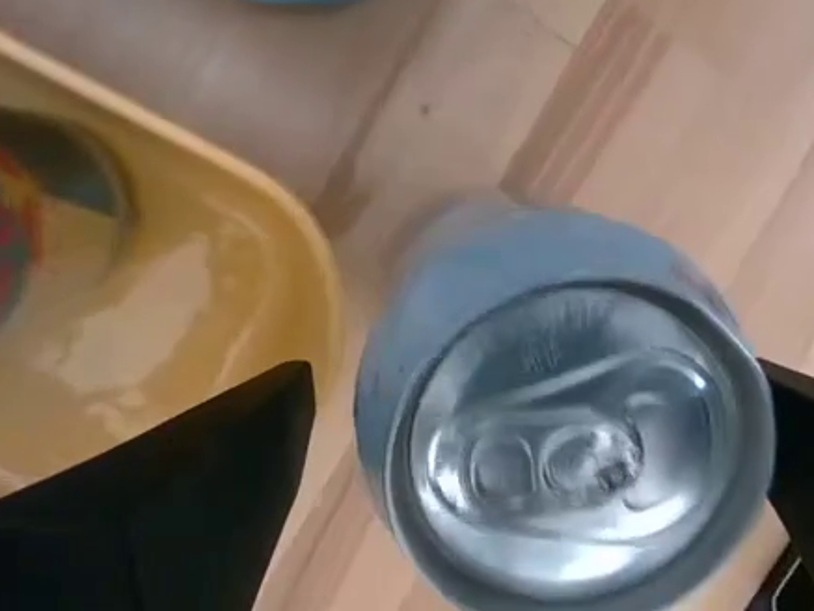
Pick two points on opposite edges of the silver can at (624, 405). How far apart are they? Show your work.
Actual span ≈ 5.7 cm
Endpoints: (356, 405), (770, 405)
Span in pixels = 770 − 356 = 414 px
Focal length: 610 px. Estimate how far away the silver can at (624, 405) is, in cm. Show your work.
Distance = focal length × actual span / span in pixels = 610 × 5.7 / 414 = 8.4 cm
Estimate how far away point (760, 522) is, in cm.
24.4
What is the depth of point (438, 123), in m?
0.191
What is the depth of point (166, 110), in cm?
17.5
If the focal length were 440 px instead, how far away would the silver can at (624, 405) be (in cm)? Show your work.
Distance = focal length × actual span / span in pixels = 440 × 5.7 / 414 = 6.1 cm
